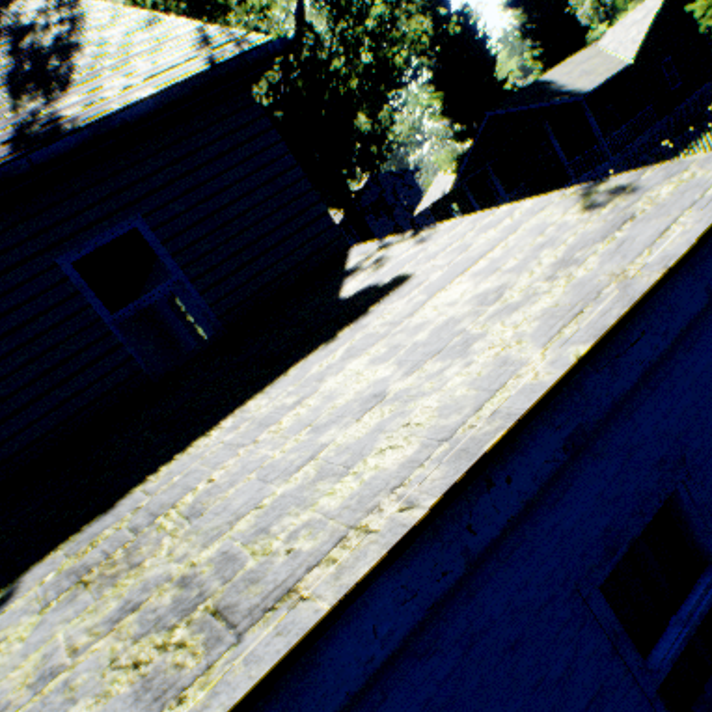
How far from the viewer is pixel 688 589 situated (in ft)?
11.1

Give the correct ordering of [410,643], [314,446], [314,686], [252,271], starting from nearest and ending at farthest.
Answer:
[314,686] → [410,643] → [314,446] → [252,271]

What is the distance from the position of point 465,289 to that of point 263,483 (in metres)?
2.04

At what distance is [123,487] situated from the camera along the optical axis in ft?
13.6

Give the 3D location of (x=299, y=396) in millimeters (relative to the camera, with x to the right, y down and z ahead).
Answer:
(-375, 287, 4012)

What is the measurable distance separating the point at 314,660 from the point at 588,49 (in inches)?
1756

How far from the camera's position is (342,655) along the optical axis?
2.01m

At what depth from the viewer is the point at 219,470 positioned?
11.6ft

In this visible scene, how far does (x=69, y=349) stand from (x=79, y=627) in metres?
4.37

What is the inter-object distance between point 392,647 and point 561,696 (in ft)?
3.27

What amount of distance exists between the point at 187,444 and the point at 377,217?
62.5 metres

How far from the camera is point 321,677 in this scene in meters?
1.97

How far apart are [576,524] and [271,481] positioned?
1531 millimetres

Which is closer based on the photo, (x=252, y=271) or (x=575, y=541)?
(x=575, y=541)

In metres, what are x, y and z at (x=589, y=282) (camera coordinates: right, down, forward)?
(1.28, -0.38, 3.29)

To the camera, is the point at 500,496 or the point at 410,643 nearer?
the point at 410,643

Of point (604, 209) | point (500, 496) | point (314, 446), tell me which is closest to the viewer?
point (500, 496)

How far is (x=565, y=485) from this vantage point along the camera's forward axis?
2.67m

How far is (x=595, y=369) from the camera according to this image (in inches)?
110

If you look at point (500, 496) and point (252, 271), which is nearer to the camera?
point (500, 496)

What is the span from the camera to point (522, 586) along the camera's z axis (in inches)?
97.6

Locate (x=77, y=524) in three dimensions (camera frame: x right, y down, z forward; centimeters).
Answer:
(-185, 114, 395)

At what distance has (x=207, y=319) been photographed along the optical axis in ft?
23.7
